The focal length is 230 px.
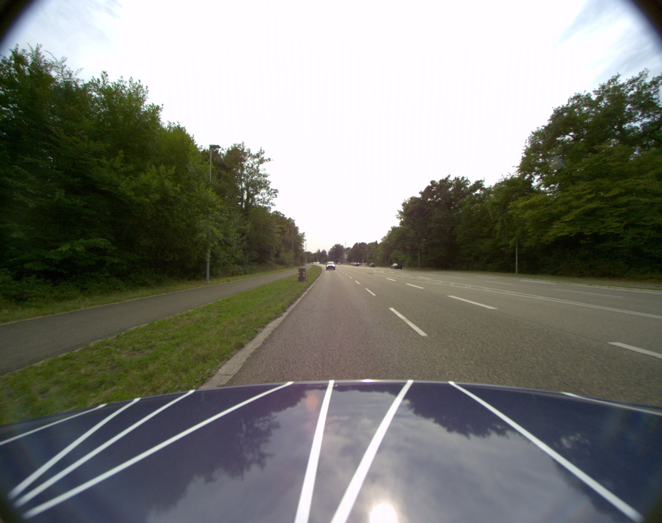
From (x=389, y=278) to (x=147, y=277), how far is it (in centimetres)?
1922

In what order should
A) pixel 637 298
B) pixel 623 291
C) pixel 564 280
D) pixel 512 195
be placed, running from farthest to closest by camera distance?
pixel 512 195, pixel 564 280, pixel 623 291, pixel 637 298

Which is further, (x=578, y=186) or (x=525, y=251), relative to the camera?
(x=525, y=251)

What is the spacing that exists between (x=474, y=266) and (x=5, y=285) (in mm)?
49448

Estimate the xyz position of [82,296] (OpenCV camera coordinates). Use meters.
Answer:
(-9.20, 1.18, 8.54)

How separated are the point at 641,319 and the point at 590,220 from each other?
58.5 ft

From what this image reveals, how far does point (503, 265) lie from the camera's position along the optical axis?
34.4 m

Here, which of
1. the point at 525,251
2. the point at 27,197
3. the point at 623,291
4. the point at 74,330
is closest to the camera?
the point at 74,330

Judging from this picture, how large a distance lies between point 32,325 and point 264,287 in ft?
31.5

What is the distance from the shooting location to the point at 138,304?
8.40 meters

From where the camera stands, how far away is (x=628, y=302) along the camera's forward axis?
9.27 meters

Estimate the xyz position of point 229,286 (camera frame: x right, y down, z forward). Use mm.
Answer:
(-6433, 1424, 14564)

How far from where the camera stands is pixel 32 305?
6.73m

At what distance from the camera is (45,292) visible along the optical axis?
721 centimetres

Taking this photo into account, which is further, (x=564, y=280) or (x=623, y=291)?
(x=564, y=280)

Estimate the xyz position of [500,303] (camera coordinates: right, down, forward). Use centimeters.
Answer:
(670, 157, 924)

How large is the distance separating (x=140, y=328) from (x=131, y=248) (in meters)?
9.51

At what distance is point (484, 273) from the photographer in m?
30.9

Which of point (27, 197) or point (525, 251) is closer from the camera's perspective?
point (27, 197)

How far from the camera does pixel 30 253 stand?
26.0ft

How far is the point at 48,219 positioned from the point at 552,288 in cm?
2484

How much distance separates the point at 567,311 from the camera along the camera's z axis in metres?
7.76

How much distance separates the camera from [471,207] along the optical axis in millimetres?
37094
